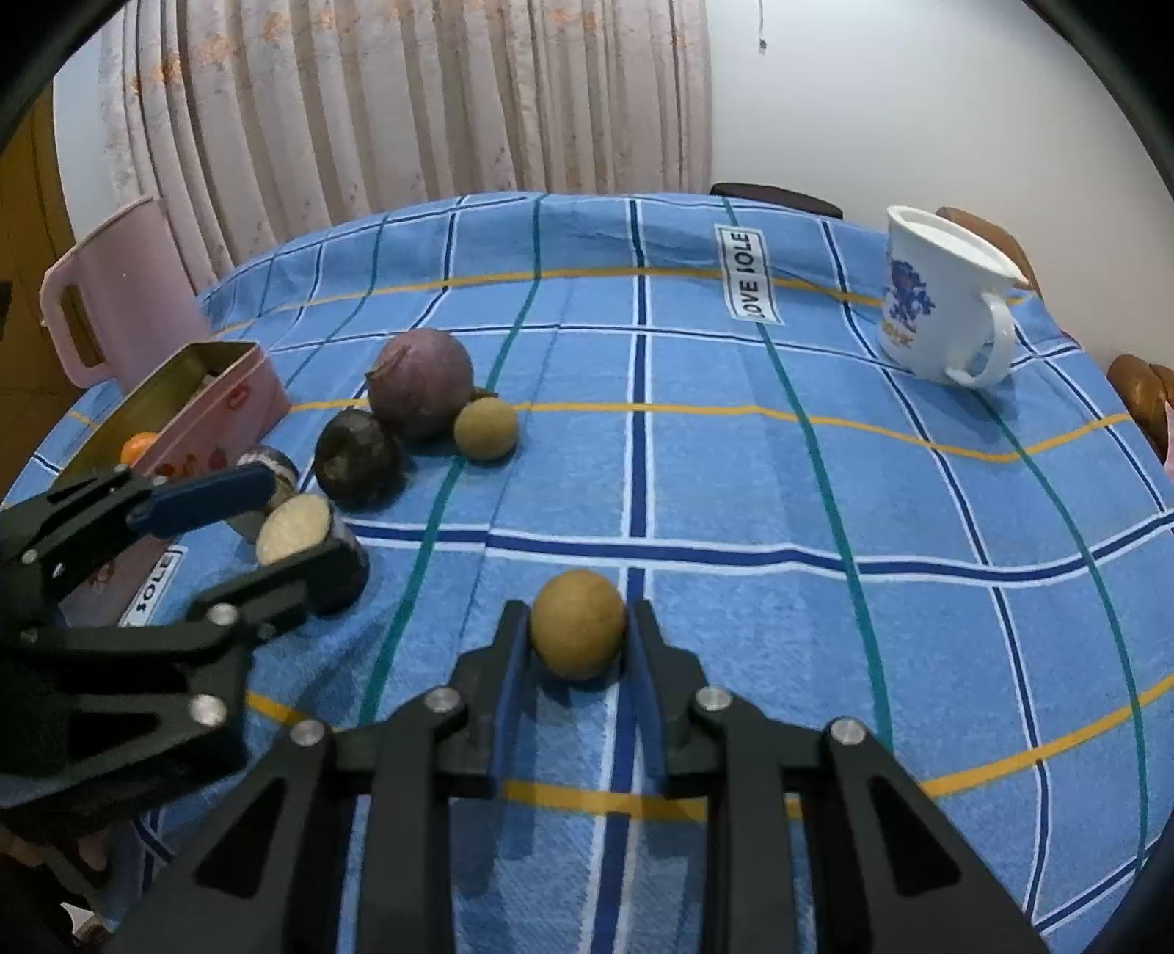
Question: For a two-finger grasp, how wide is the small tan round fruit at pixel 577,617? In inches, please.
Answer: 1

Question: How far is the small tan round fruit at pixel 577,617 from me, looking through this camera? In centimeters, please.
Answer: 11

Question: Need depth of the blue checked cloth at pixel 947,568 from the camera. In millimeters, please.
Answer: 128

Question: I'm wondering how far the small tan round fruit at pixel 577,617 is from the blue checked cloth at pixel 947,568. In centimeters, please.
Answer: 15

